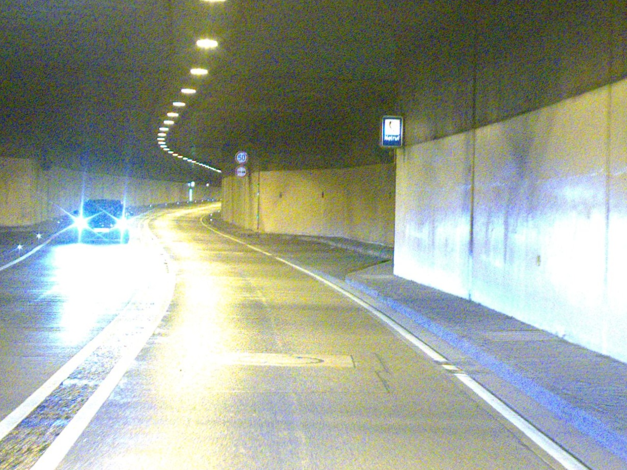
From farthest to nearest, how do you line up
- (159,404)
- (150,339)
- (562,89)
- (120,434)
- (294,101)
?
(294,101), (562,89), (150,339), (159,404), (120,434)

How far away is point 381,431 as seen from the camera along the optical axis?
11829 millimetres

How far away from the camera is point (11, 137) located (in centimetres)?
6939

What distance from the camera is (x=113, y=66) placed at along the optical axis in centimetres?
4803

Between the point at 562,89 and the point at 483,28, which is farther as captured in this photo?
the point at 483,28

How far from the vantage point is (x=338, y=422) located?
12350 mm

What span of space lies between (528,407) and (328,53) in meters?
27.9

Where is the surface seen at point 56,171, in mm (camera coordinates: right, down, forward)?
(-11650, -2849, 79927)

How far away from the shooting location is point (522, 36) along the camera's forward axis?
2349 cm

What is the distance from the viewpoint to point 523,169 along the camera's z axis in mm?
23401

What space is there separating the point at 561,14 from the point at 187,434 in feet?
34.0

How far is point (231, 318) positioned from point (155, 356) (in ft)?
19.1

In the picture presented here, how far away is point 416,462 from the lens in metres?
10.5

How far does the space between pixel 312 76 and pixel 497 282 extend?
78.8 feet

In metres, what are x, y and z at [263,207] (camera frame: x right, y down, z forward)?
(-2.25, -1.25, 79.98)

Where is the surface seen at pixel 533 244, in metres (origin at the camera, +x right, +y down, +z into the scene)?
(2.79, 0.11, 22.27)

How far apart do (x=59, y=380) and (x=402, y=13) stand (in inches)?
693

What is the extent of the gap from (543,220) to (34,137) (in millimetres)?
52849

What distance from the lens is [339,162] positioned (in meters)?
68.1

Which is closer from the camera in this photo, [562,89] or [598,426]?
[598,426]

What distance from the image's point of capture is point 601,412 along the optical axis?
12.2m

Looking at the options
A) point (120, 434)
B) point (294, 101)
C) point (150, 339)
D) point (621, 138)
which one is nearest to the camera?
point (120, 434)

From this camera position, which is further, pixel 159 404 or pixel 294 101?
pixel 294 101
